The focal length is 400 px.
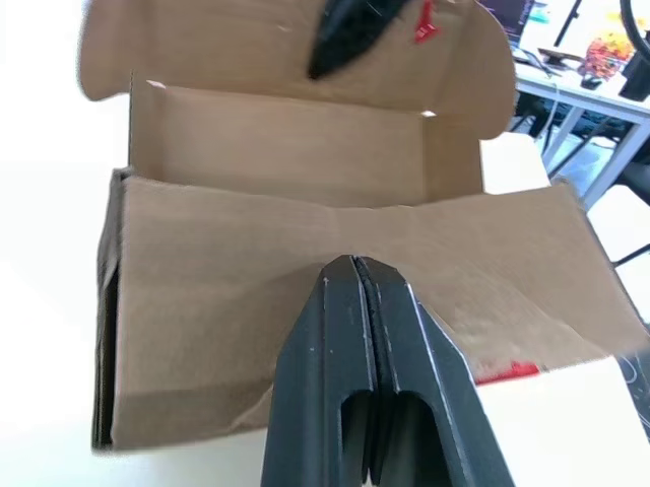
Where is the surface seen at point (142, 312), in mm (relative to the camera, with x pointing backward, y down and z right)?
(-90, 15, -41)

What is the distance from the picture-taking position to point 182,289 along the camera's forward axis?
9.6 centimetres

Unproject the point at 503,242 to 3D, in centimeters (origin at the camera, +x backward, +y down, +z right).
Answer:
(-12.2, -0.1, 5.5)

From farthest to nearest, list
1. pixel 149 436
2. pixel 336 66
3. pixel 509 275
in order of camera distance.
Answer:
pixel 336 66
pixel 509 275
pixel 149 436

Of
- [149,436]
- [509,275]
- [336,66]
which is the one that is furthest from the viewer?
[336,66]

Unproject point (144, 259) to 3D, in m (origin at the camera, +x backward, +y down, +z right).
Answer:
(-0.096, 0.003, -0.043)

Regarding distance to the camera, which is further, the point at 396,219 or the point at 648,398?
the point at 648,398

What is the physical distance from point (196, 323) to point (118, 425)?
2.6 centimetres

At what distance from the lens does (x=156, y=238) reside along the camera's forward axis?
0.10m

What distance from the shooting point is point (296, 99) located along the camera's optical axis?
0.21m

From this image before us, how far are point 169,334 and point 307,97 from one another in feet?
0.53

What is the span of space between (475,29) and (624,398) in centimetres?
21.7

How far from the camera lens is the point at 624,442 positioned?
199 mm

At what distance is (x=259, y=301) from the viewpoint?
0.321ft

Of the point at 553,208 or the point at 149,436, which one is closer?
the point at 149,436

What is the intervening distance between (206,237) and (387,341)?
5.7 centimetres

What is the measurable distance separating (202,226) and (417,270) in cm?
6.0

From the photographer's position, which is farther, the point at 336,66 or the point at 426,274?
the point at 336,66

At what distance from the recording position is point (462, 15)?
7.72 inches

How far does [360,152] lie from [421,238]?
11.4 cm

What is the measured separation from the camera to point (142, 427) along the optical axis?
0.274ft

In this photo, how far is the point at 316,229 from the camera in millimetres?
113

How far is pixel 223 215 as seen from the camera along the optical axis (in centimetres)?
10.7
